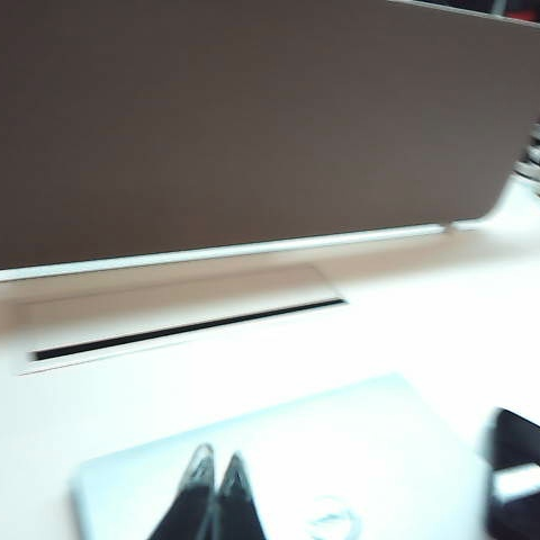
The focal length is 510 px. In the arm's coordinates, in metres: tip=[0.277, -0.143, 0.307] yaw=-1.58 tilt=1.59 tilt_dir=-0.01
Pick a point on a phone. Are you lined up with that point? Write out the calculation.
Phone: pixel (537, 478)
Where the gripper would land if it went straight down: below the image
Error right in the image ≈ 0.273 m
Error up in the image ≈ 0.239 m
Image right, in the arm's axes = (cos(yaw), sin(yaw)) = (cos(-1.58), sin(-1.58)) = (-0.009, -1.000)
Image up, in the arm's axes = (-sin(yaw), cos(yaw)) = (1.000, -0.009)
Move = error right × image right + error up × image up = 0.273 × (-0.009, -1.000) + 0.239 × (1.000, -0.009) = (0.237, -0.275) m
Target = tip + move = (0.277, -0.143) + (0.237, -0.275) = (0.514, -0.418) m
Length of the move = √(0.237² + (-0.275)²) = 0.363 m
Lined up (within 0.02 m)? 0.363 ≥ 0.02, so no
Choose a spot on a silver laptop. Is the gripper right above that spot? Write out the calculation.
Silver laptop: pixel (293, 473)
Where the gripper would land if it went straight down: below the image
Error right in the image ≈ 0.061 m
Error up in the image ≈ 0.218 m
Image right, in the arm's axes = (cos(yaw), sin(yaw)) = (cos(-1.58), sin(-1.58)) = (-0.009, -1.000)
Image up, in the arm's axes = (-sin(yaw), cos(yaw)) = (1.000, -0.009)
Move = error right × image right + error up × image up = 0.061 × (-0.009, -1.000) + 0.218 × (1.000, -0.009) = (0.217, -0.063) m
Target = tip + move = (0.277, -0.143) + (0.217, -0.063) = (0.494, -0.206) m
Length of the move = √(0.217² + (-0.063)²) = 0.226 m
Lined up (within 0.02 m)? 0.226 ≥ 0.02, so no
